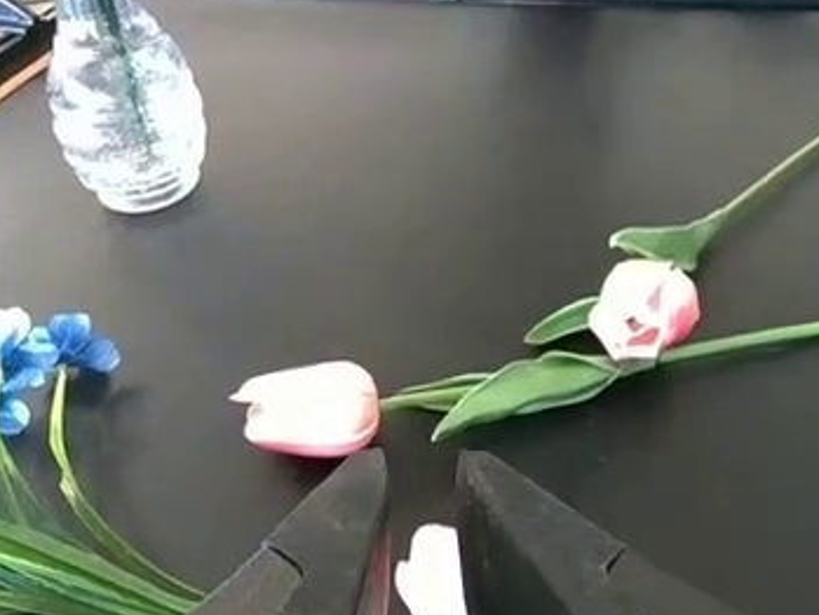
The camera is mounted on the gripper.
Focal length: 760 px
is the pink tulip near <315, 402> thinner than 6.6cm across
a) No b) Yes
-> b
